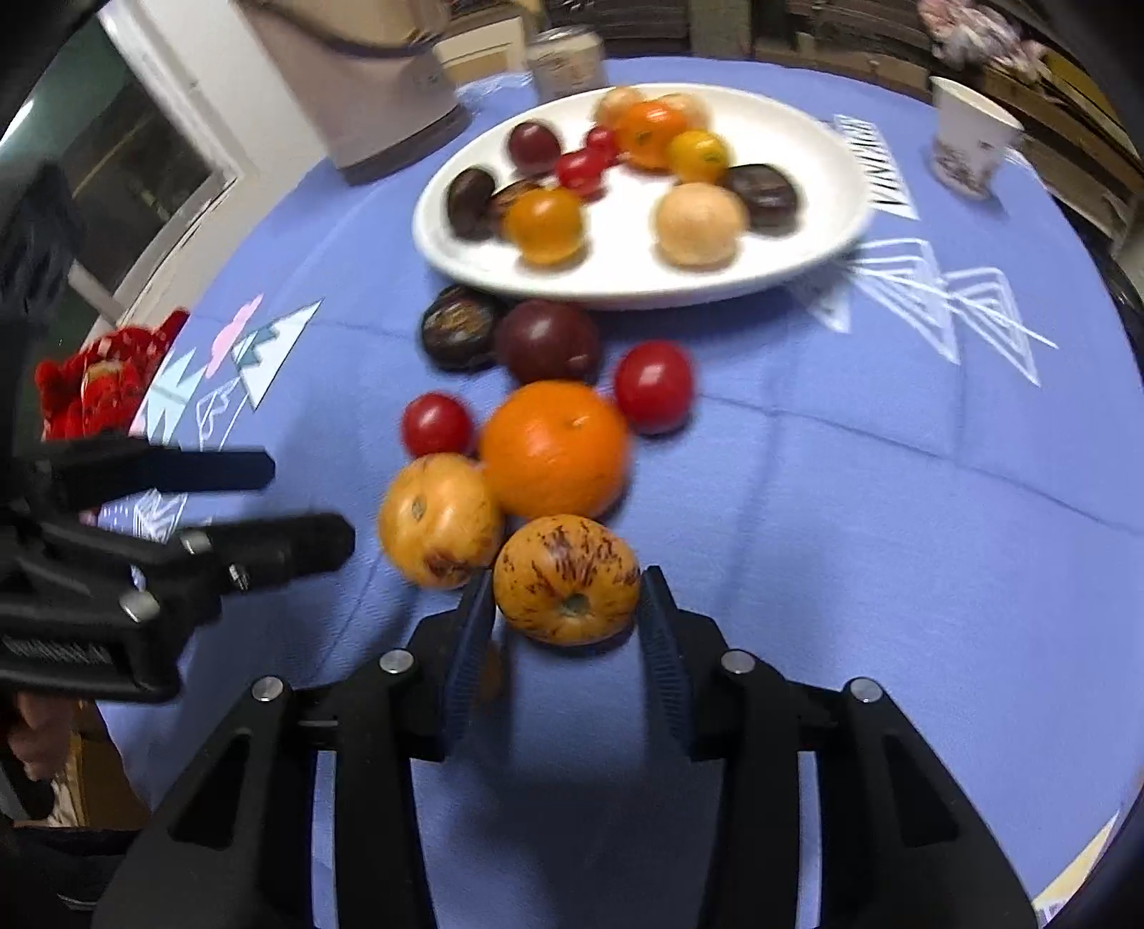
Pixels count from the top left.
Prompt: Before I do anything, I need to know how wide the speckled fruit at x=565, y=577 is. Reply in plain English.
Response: A gripper closing on the speckled fruit at x=565, y=577 needs an opening of about 3.9 centimetres.

Prompt: Tell me the distance between the camera and the speckled fruit at x=565, y=577. Reply in plain English.
Response: The camera sees the speckled fruit at x=565, y=577 at a depth of 10.6 centimetres.

